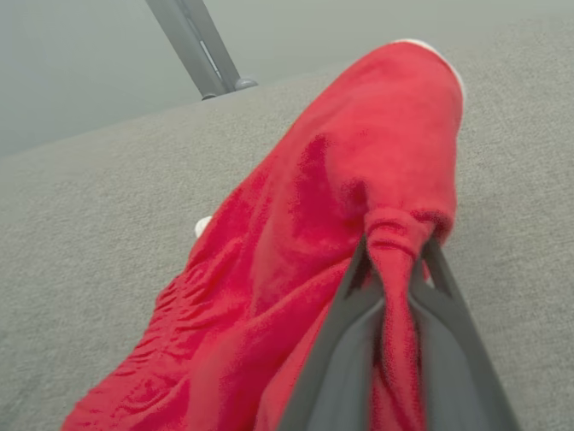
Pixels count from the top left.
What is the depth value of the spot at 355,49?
65.9 cm

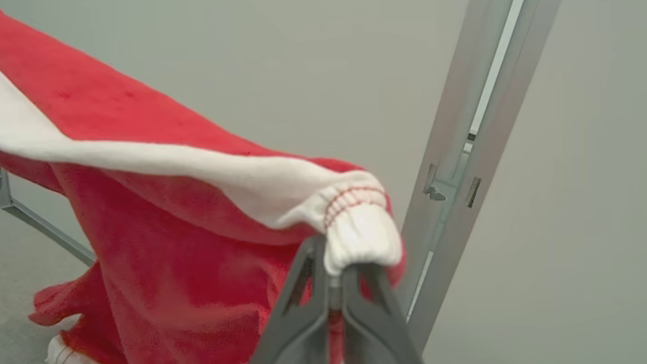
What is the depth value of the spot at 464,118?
45.9 cm

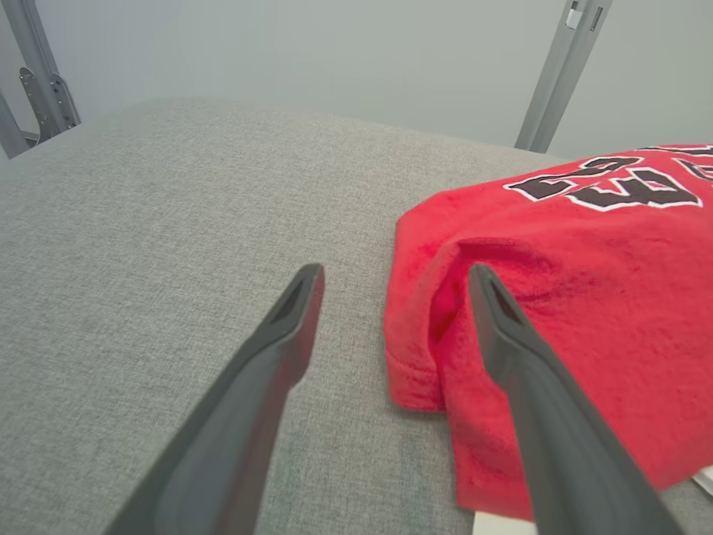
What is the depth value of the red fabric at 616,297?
14.9 cm

